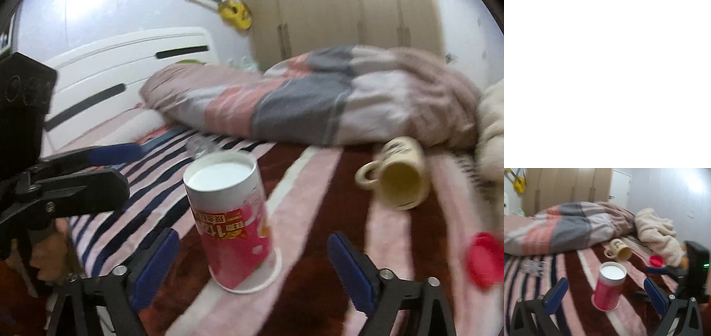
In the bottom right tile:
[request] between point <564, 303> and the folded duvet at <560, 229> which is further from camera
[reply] folded duvet at <560, 229>
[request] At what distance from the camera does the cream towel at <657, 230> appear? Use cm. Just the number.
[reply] 48.5
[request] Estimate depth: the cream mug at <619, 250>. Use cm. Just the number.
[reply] 38.4
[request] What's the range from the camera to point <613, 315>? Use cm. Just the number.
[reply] 20.0
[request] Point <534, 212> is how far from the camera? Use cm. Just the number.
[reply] 129.9
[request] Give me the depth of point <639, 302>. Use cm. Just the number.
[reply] 23.4
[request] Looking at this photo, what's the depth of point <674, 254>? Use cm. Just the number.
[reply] 38.1
